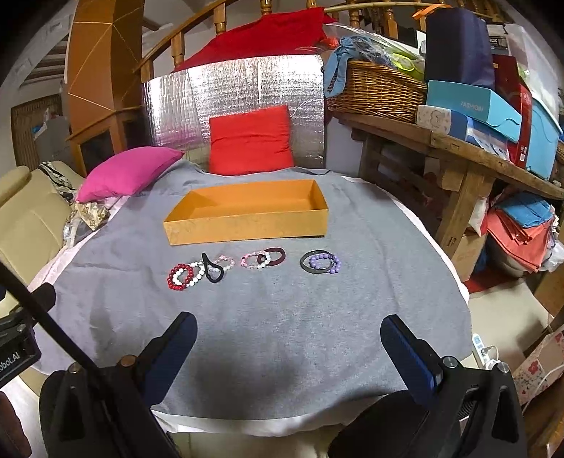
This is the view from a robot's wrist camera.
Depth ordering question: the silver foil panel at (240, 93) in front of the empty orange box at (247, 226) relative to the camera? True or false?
False.
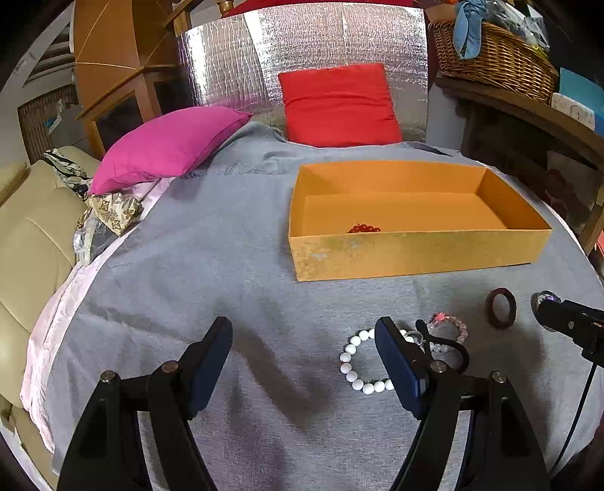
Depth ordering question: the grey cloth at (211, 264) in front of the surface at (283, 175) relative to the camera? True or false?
True.
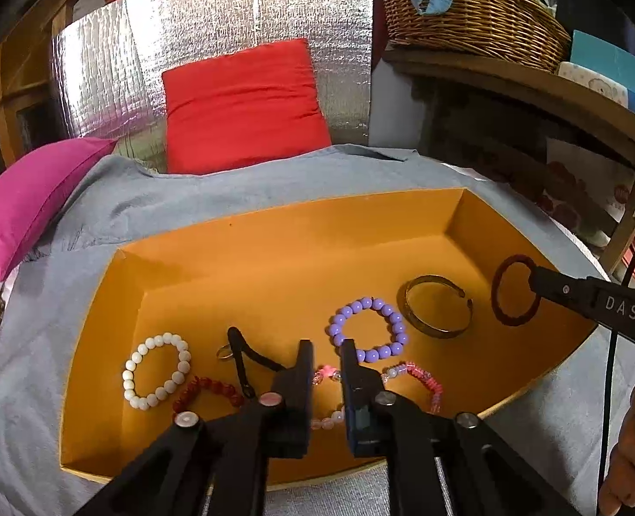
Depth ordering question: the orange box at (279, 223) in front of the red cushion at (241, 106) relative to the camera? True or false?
True.
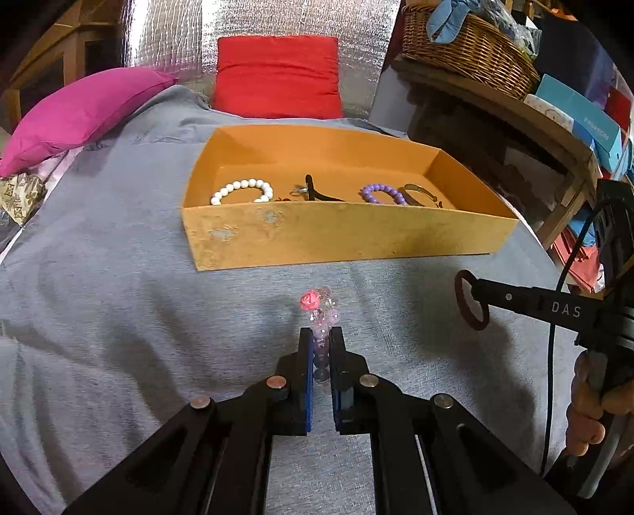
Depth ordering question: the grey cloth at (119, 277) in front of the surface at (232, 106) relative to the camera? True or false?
True.
